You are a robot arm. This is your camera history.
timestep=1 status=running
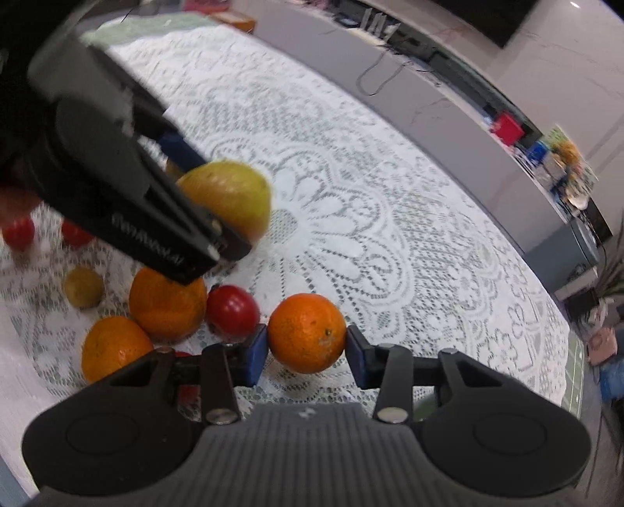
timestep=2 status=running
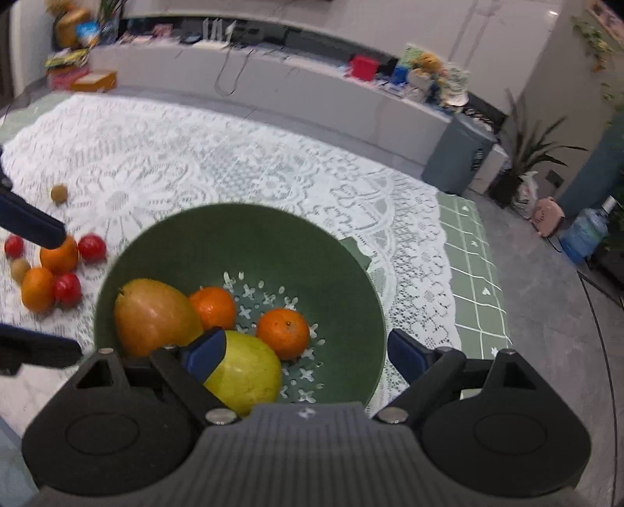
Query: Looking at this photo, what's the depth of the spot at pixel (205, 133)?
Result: About 449 millimetres
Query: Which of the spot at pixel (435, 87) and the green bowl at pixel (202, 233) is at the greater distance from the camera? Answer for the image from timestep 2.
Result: The spot at pixel (435, 87)
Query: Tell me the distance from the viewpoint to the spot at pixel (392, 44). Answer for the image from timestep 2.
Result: About 1244 millimetres
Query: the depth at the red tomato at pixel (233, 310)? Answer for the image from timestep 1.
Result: About 164 millimetres
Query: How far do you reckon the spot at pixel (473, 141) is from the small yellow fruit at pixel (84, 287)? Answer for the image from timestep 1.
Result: About 1496 millimetres
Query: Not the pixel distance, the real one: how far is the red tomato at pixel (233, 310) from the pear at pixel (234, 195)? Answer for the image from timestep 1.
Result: About 68 millimetres
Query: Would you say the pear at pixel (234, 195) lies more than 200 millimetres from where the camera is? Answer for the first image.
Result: No
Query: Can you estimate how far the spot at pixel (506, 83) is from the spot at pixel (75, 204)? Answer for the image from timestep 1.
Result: About 1726 millimetres
